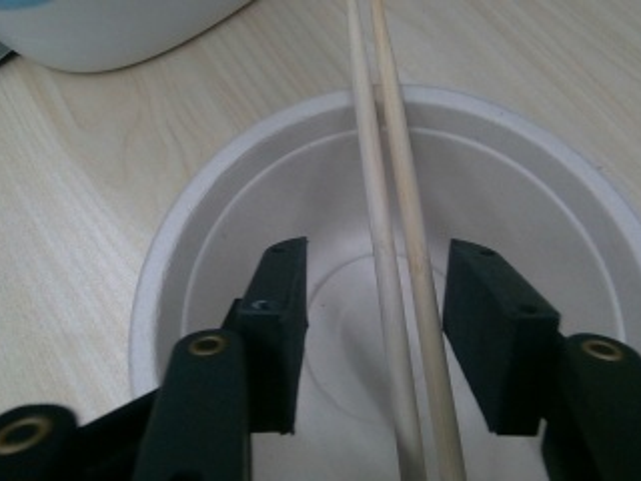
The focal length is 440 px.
- the surface at (105, 397) range from camera: 14.3 cm.
- proximity winner the surface at (439, 393) vs the surface at (425, 183): The surface at (439, 393).
- the surface at (107, 381) depth (from camera): 14.5 cm.
- farther target (the surface at (15, 145), the surface at (473, 427)): The surface at (15, 145).
- camera depth of the surface at (517, 77): 17.9 cm.
- straight-line distance the surface at (473, 427) to the surface at (425, 183): 7.6 cm.
- the surface at (15, 145) distance from the surface at (517, 77): 20.7 cm.
